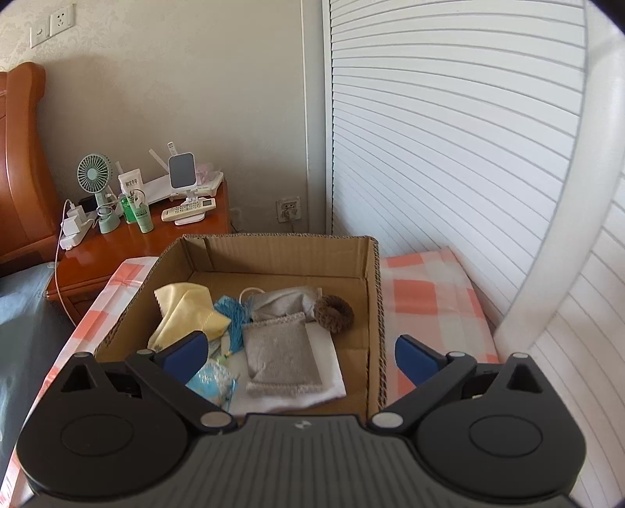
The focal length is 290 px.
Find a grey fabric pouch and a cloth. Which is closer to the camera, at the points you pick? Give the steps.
Grey fabric pouch: at (281, 358), depth ~ 25.6 cm
Cloth: at (291, 300), depth ~ 31.0 cm
Depths: 25.6 < 31.0
Answer: grey fabric pouch
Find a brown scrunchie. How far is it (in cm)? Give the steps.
Pixel: (333, 313)
Edges: (324, 296), (342, 330)
Size in pixels = sqrt((342 - 324)**2 + (330 - 296)**2) = 38 px
True size ~ 4.0 cm
Distance = focal length * true size / size in pixels = 290 * 4.0 / 38 = 30.5 cm
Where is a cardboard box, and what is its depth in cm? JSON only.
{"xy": [229, 263], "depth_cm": 38.1}
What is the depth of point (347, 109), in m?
0.669
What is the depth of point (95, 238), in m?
0.623
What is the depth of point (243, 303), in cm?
33.9
